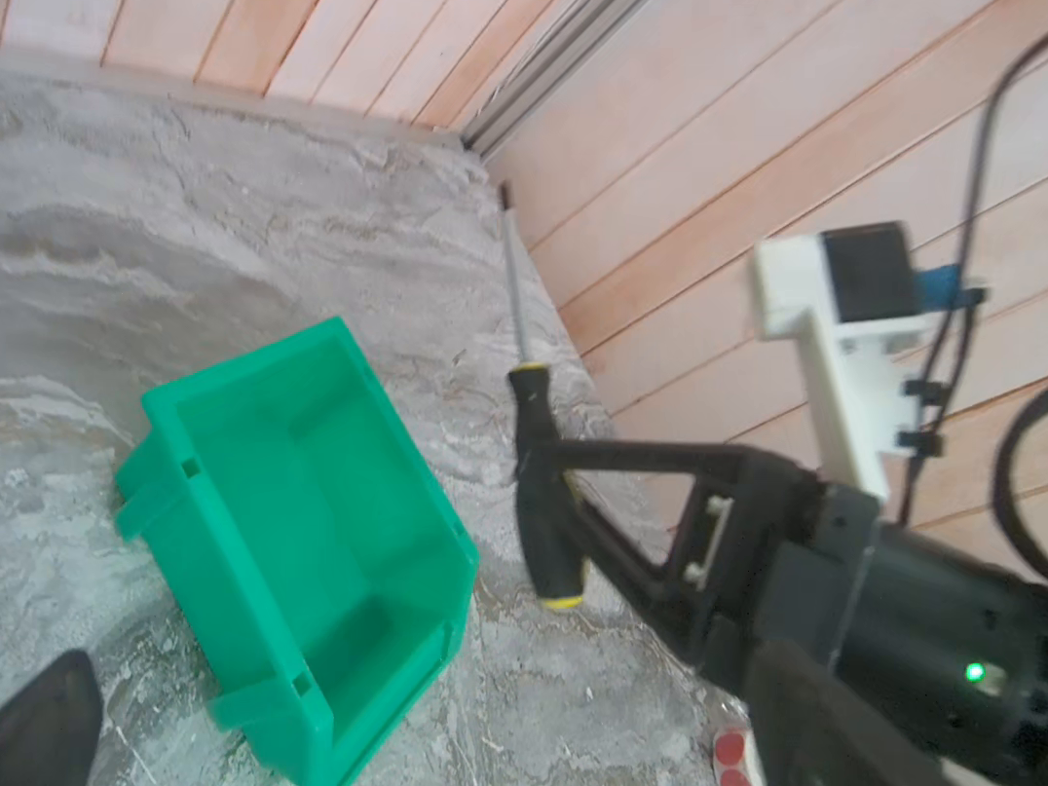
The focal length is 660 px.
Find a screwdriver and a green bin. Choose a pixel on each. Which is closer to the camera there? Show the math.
Screwdriver: at (542, 490), depth: about 22.9 cm
Green bin: at (289, 510), depth: about 36.7 cm
Compare the depths: 22.9 < 36.7
Closer: screwdriver
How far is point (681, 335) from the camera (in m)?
0.633
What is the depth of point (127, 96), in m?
0.435
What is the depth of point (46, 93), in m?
0.393
